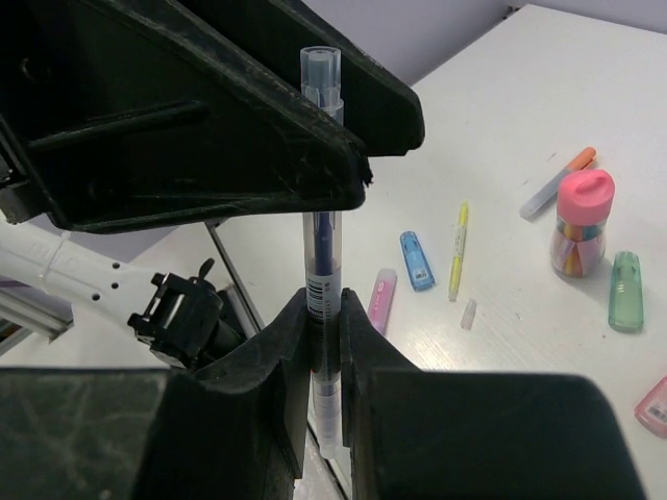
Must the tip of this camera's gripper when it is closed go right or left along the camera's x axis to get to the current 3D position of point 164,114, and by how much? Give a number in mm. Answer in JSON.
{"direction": "left", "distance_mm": 33}

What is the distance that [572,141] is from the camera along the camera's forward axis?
0.526 metres

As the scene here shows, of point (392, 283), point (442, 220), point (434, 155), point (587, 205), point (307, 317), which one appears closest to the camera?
point (307, 317)

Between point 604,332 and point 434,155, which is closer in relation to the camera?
point 604,332

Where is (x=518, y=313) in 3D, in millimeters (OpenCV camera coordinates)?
(183, 69, 425)

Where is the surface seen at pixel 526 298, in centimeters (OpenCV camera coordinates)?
(19.5, 5.4, 43.1)

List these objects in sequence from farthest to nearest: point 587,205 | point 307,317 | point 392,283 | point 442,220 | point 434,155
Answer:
1. point 434,155
2. point 442,220
3. point 392,283
4. point 587,205
5. point 307,317

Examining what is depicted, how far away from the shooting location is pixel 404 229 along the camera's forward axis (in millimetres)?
541

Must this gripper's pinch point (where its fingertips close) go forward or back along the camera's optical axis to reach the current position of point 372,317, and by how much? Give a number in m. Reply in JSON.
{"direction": "forward", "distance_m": 0.319}

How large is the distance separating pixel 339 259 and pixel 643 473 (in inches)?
14.16

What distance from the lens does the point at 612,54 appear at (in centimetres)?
59.0

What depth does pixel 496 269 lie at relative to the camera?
46.2 cm

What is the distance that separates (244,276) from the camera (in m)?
0.602

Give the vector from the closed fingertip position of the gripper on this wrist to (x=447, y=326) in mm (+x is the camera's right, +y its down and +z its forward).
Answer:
(120, 67, 295)

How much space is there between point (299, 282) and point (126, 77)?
47.4cm

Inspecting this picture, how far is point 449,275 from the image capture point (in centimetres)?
47.9

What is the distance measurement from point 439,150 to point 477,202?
12.1 cm

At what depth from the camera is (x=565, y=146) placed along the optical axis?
0.526 metres

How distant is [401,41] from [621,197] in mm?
459

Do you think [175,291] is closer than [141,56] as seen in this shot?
No

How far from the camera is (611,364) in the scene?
368mm

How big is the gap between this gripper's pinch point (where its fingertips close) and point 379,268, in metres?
0.375

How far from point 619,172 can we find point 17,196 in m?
0.558

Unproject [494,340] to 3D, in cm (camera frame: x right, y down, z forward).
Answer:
(15.6, 9.5, 41.8)

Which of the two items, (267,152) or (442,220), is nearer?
(267,152)

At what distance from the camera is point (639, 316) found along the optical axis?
14.65 inches
